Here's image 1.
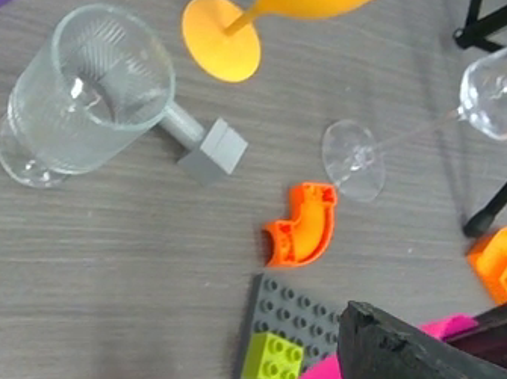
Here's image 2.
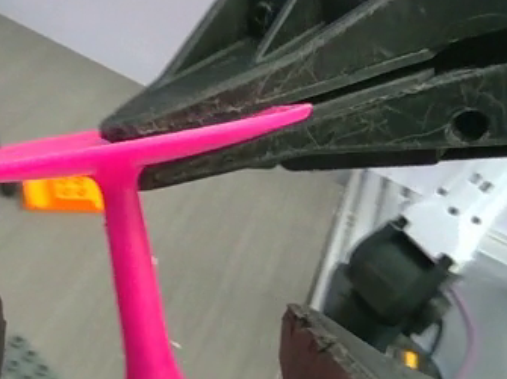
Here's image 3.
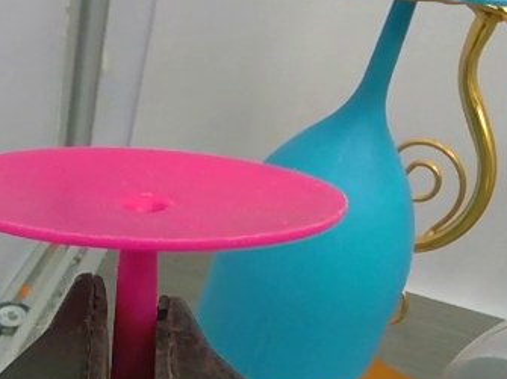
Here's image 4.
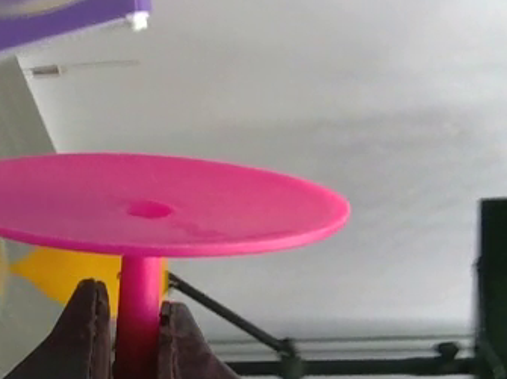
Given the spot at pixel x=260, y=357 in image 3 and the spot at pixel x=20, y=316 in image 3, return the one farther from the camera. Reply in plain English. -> Between the spot at pixel x=20, y=316 in image 3 and the spot at pixel x=260, y=357 in image 3, the one that lies farther from the camera is the spot at pixel x=20, y=316 in image 3.
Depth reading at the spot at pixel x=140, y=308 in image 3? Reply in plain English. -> The spot at pixel x=140, y=308 in image 3 appears at a camera distance of 0.115 m.
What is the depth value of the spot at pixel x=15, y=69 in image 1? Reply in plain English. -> The depth at the spot at pixel x=15, y=69 in image 1 is 0.410 m.
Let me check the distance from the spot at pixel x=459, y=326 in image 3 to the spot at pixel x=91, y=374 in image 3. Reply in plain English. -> The real-world distance between the spot at pixel x=459, y=326 in image 3 and the spot at pixel x=91, y=374 in image 3 is approximately 0.603 m.
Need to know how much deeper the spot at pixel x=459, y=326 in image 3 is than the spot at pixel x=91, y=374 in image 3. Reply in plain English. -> The additional distance from the camera to the spot at pixel x=459, y=326 in image 3, beyond the spot at pixel x=91, y=374 in image 3, is 0.554 m.
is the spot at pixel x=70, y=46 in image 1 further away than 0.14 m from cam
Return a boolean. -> True
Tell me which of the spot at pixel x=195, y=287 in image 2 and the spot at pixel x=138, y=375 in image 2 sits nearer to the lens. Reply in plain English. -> For the spot at pixel x=195, y=287 in image 2 versus the spot at pixel x=138, y=375 in image 2, closer to the camera is the spot at pixel x=138, y=375 in image 2.
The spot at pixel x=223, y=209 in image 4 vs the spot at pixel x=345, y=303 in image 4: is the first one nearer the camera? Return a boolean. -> True
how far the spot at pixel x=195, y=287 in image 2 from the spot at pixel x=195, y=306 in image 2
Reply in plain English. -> The 3D distance between the spot at pixel x=195, y=287 in image 2 and the spot at pixel x=195, y=306 in image 2 comes to 0.024 m.
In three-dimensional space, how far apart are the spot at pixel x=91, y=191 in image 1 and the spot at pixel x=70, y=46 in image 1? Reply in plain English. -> From the spot at pixel x=91, y=191 in image 1 to the spot at pixel x=70, y=46 in image 1 it is 0.114 m.
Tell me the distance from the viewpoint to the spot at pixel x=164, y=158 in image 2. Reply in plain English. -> The spot at pixel x=164, y=158 in image 2 has a depth from the camera of 0.129 m.
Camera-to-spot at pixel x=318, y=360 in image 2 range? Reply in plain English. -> The spot at pixel x=318, y=360 in image 2 appears at a camera distance of 0.117 m.
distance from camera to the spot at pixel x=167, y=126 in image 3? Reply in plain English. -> Judging by eye, the spot at pixel x=167, y=126 in image 3 is 0.634 m from the camera.
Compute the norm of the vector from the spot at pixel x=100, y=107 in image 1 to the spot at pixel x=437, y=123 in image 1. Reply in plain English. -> Straight-line distance, the spot at pixel x=100, y=107 in image 1 to the spot at pixel x=437, y=123 in image 1: 0.408 m.
